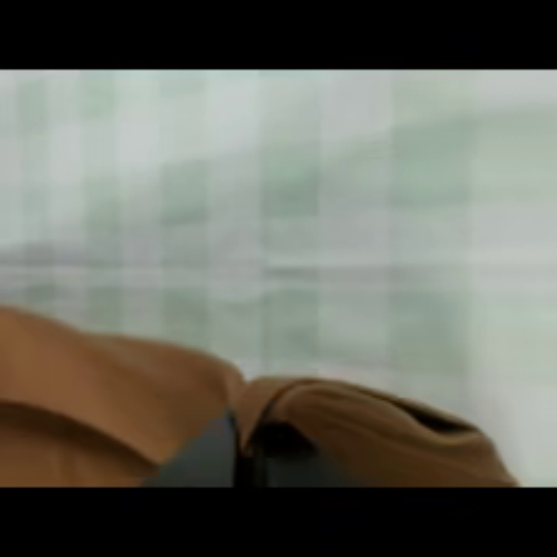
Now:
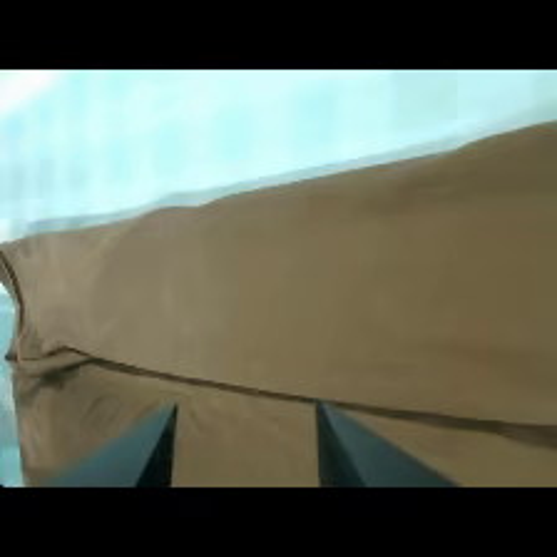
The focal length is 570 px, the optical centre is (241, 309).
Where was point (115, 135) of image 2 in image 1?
out of view
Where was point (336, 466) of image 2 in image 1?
on the gripper
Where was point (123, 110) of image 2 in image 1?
out of view
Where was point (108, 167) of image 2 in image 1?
out of view
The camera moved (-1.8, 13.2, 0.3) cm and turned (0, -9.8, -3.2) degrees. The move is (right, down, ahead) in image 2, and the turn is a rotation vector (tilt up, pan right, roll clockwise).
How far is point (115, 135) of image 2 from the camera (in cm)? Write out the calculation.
Same point in image 1: out of view, so can't triangulate
Depth ≈ 53.6 cm
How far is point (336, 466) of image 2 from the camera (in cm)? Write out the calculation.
Same point in image 1: it moves with the camera, so can't triangulate
Depth ≈ 16.9 cm
